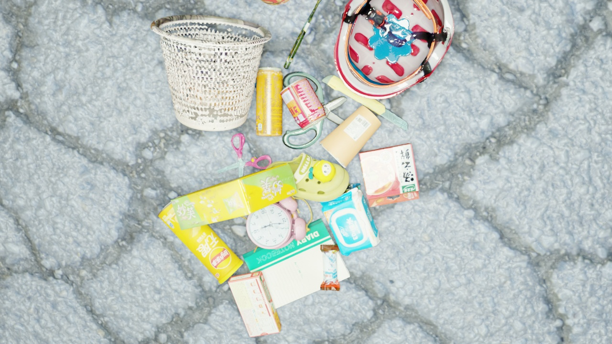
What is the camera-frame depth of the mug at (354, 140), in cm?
93.4
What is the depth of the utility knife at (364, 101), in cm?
94.6
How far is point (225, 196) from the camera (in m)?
0.862
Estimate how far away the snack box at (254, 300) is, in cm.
100.5
